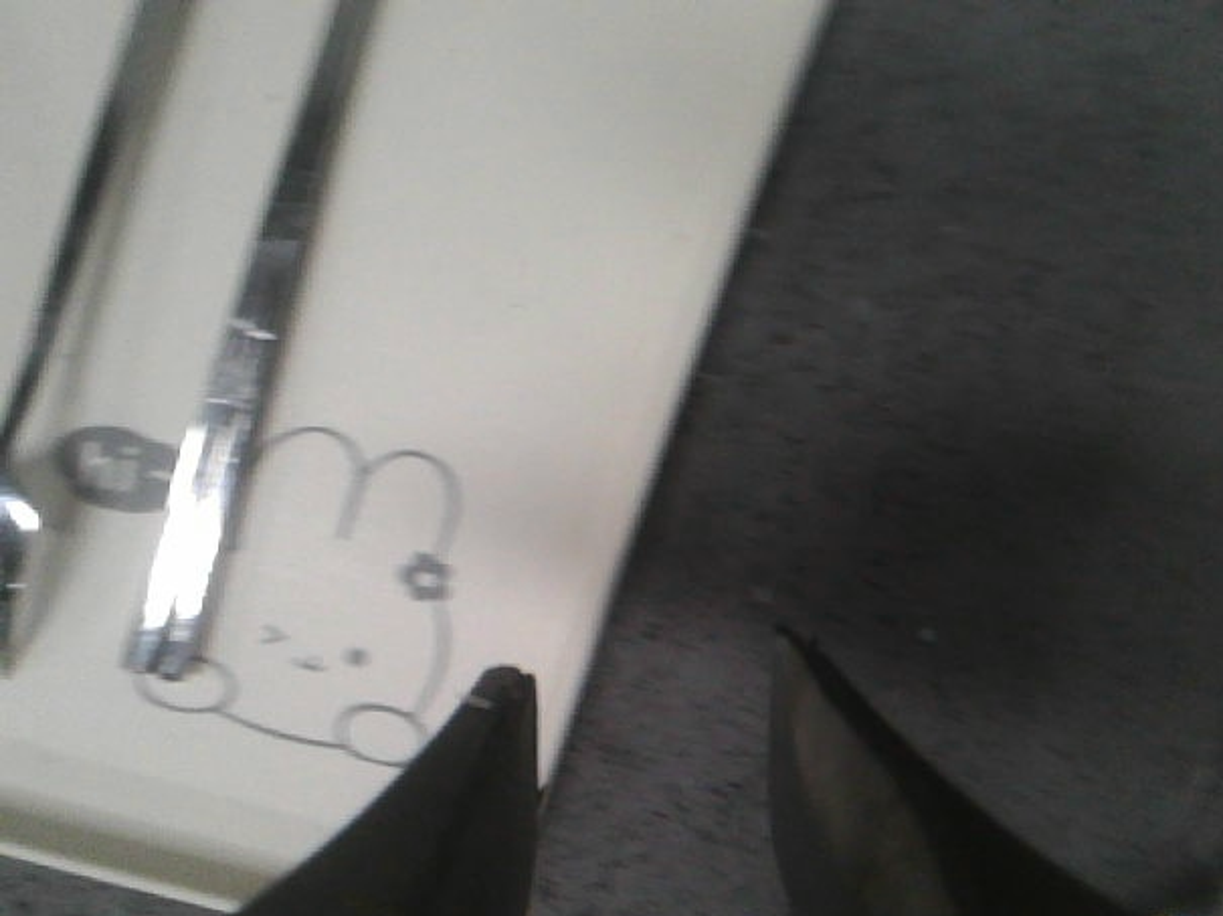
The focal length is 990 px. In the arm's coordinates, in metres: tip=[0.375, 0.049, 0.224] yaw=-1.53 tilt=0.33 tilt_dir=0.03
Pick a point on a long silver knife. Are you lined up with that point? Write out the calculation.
Long silver knife: pixel (209, 476)
Spot straight below the gripper: (658, 589)
Gap right in the picture ~ -0.099 m
Gap up in the picture ~ 0.028 m
Picture right, in the arm's axes = (cos(yaw), sin(yaw)) = (cos(-1.53), sin(-1.53)) = (0.041, -0.999)
Picture up, in the arm's axes = (-sin(yaw), cos(yaw)) = (0.999, 0.041)
Move = gap right * picture right + gap up * picture up = -0.099 * (0.041, -0.999) + 0.028 * (0.999, 0.041) = (0.024, 0.100) m
Target = tip + move = (0.375, 0.049) + (0.024, 0.100) = (0.399, 0.149) m
Length of the move = sqrt(0.024**2 + 0.100**2) = 0.103 m
Lined up (within 0.02 m)? 0.103 >= 0.02, so no
